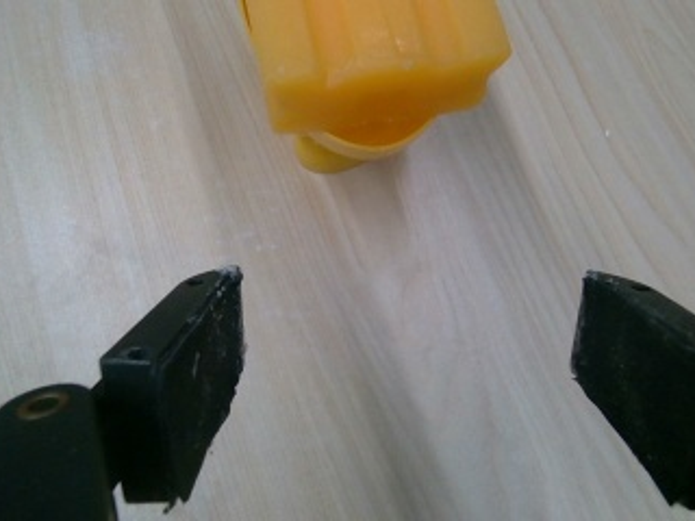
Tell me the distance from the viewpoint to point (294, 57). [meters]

0.127 m

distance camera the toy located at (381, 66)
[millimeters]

126 mm

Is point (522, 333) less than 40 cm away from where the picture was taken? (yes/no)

yes

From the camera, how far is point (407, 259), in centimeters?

20.3 cm

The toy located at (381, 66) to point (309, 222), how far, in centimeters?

9.0 cm

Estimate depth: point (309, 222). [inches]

8.0 in

